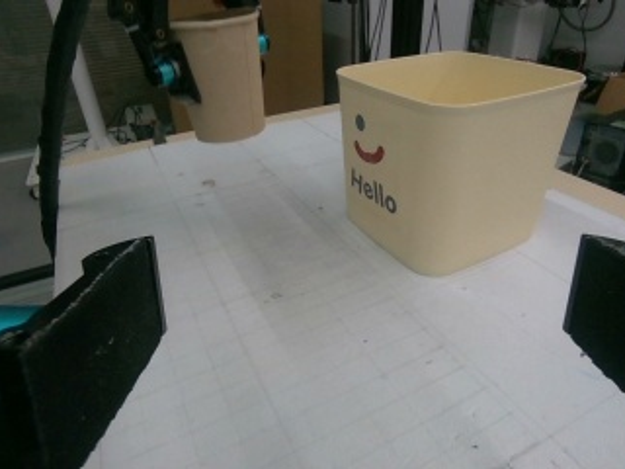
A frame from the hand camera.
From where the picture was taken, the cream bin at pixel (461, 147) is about 0.29 m away.
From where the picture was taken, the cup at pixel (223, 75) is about 0.28 m away.
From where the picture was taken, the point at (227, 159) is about 0.60 m away.
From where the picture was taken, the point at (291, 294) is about 0.34 m away.
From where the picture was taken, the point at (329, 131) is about 0.68 m away.
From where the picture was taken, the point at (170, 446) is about 0.24 m away.
